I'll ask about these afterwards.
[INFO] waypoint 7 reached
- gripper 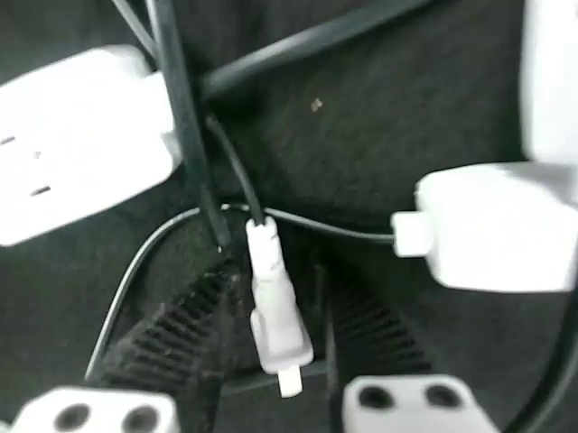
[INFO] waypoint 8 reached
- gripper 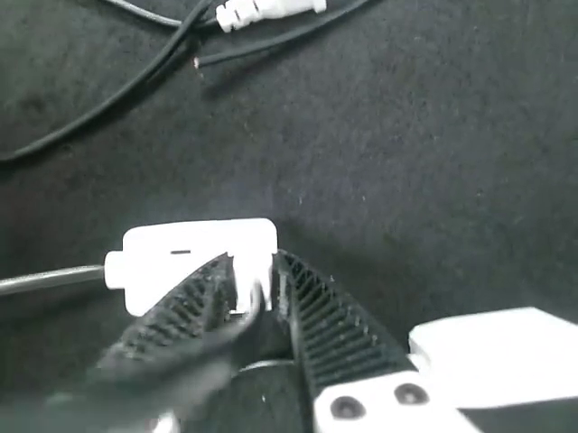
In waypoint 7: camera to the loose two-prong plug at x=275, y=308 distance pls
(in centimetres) 11 centimeters.
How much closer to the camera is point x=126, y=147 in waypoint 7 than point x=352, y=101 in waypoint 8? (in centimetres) 6 centimeters.
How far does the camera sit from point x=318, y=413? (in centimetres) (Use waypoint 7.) 15 centimeters.
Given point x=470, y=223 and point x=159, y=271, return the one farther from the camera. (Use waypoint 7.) Point x=159, y=271.
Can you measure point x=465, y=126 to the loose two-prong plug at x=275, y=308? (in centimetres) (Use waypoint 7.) 7 centimeters.
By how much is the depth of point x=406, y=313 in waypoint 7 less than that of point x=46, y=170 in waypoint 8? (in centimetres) 2 centimeters.
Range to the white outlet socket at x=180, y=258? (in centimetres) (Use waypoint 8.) 14 centimeters.
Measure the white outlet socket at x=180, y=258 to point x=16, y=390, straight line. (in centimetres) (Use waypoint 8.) 8 centimeters.
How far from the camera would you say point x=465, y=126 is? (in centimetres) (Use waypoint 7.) 10 centimeters.
